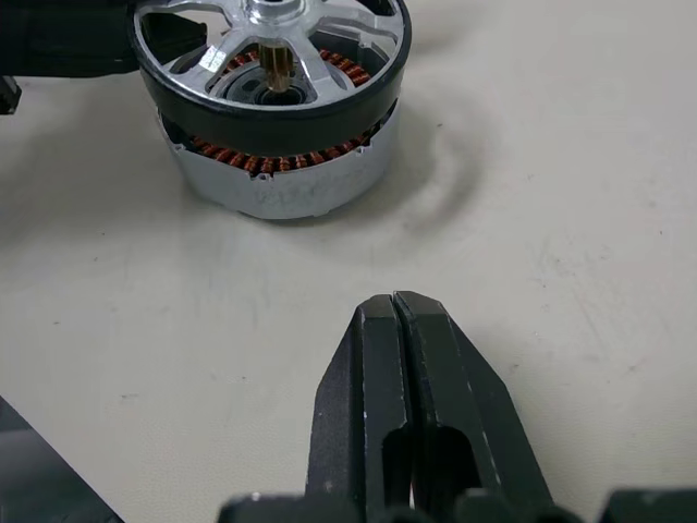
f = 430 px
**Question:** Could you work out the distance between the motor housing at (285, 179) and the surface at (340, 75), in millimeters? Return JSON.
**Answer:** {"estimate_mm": 53}

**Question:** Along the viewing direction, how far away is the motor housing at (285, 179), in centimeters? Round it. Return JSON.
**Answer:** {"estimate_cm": 14}

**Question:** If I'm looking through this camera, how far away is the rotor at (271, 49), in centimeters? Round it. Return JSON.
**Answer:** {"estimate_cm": 14}

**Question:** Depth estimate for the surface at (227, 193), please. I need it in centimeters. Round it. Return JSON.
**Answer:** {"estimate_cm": 16}

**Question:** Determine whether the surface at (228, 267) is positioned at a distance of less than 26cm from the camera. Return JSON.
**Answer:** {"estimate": true}

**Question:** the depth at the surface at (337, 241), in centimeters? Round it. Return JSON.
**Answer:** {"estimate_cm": 16}

